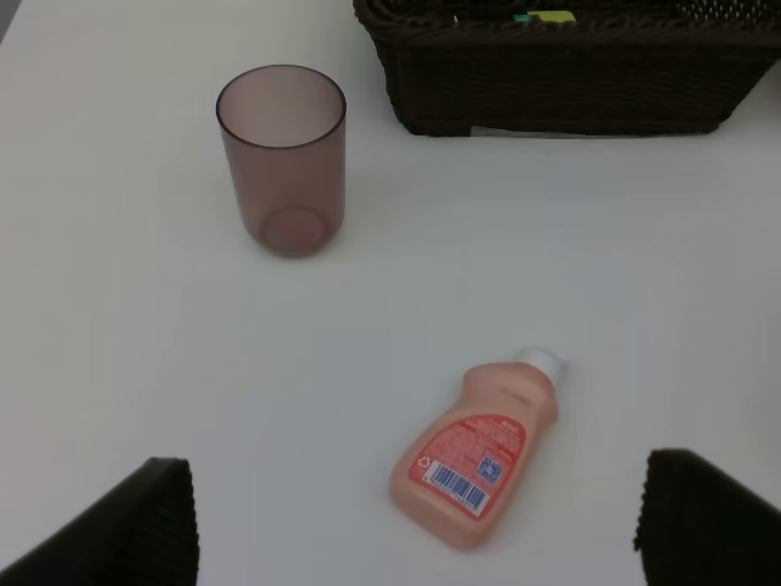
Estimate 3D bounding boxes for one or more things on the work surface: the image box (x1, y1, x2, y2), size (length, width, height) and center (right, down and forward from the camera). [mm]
pink plastic bottle: [390, 348, 564, 549], [113, 53, 33], [50, 74, 383] mm
translucent pink cup: [216, 65, 347, 256], [69, 66, 100], [-61, -73, 440] mm

